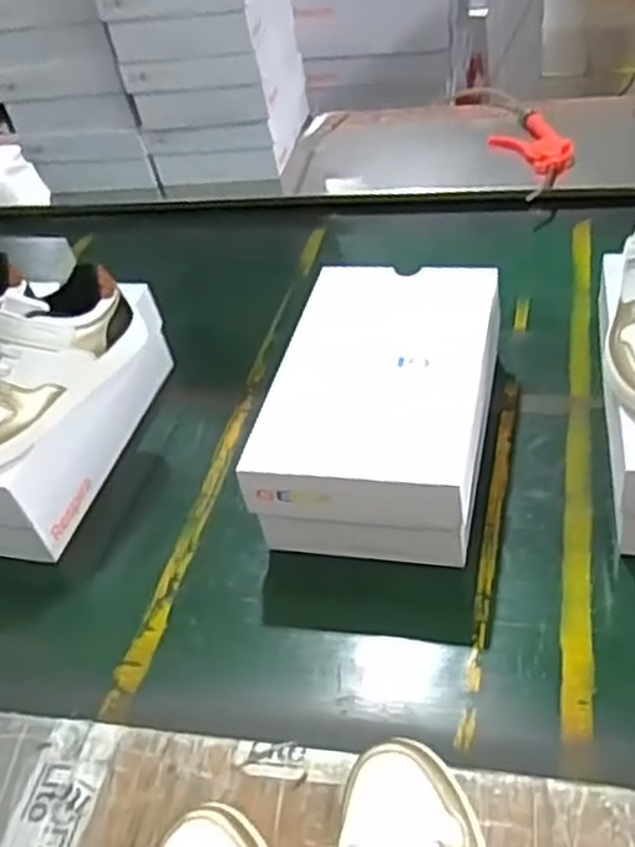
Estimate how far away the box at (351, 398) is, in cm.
78.3
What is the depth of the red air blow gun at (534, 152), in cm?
116.7
